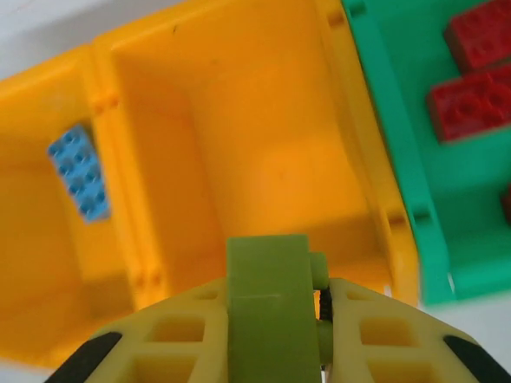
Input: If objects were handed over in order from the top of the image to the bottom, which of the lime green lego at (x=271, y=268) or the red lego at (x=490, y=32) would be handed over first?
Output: The red lego.
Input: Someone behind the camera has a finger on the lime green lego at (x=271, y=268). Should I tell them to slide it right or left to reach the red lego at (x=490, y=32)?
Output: Right.
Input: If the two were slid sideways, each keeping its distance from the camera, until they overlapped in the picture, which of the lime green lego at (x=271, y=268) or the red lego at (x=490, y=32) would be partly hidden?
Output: The red lego.
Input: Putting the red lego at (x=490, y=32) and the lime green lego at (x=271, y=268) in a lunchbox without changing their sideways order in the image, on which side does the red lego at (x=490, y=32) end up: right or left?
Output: Right.
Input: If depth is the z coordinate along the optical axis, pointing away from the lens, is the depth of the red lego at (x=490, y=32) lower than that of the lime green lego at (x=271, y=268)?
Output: No.
